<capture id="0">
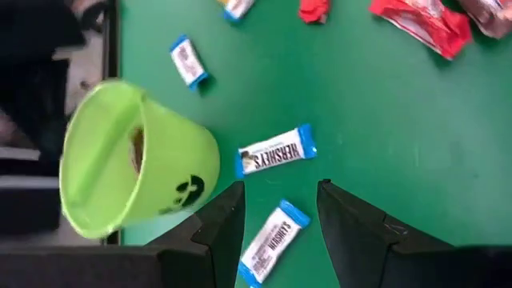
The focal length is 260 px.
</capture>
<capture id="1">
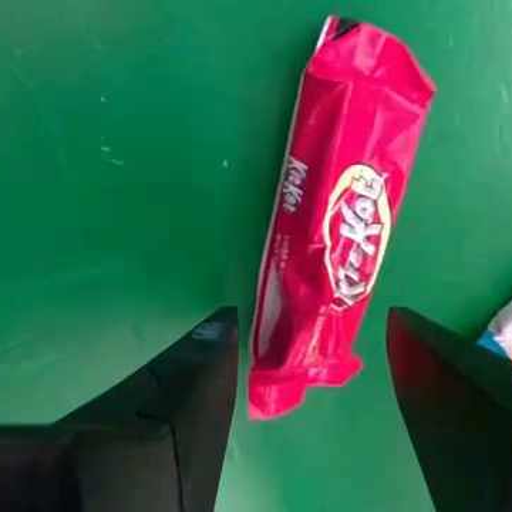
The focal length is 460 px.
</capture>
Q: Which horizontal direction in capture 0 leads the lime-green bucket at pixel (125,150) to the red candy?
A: right
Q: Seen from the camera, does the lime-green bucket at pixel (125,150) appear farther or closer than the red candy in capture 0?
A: farther
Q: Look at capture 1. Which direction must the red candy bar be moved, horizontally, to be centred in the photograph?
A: left
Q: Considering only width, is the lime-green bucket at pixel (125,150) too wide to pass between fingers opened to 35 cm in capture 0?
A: no
